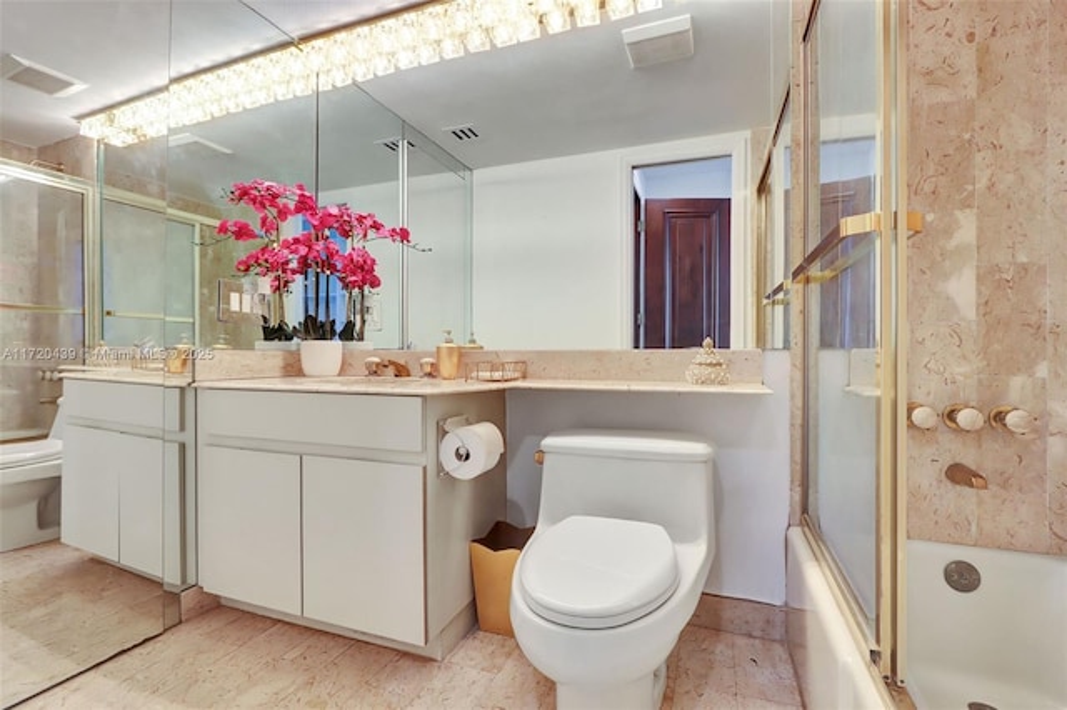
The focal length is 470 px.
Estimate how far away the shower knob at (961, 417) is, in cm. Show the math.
Edges: (943, 416), (985, 420)
Actual size ≈ 10.9 cm
Size in pixels = sqrt((985 - 943)^2 + (420 - 416)^2) = 42 px
Distance = focal length * actual size / size in pixels = 470 * 10.9 / 42 = 122.0 cm
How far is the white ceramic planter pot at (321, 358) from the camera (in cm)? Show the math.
Edges: (299, 358), (343, 358)
Actual size ≈ 17.6 cm
Size in pixels = 343 - 299 = 44 px
Distance = focal length * actual size / size in pixels = 470 * 17.6 / 44 = 188.0 cm
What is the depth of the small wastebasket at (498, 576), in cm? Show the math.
Edges: (504, 521), (483, 631)
Actual size ≈ 35.1 cm
Size in pixels = sqrt((504 - 483)^2 + (631 - 521)^2) = 112 px
Distance = focal length * actual size / size in pixels = 470 * 35.1 / 112 = 147.3 cm
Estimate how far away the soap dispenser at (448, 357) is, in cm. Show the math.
Edges: (447, 329), (447, 380)
Actual size ≈ 18.5 cm
Size in pixels = 380 - 329 = 51 px
Distance = focal length * actual size / size in pixels = 470 * 18.5 / 51 = 170.5 cm
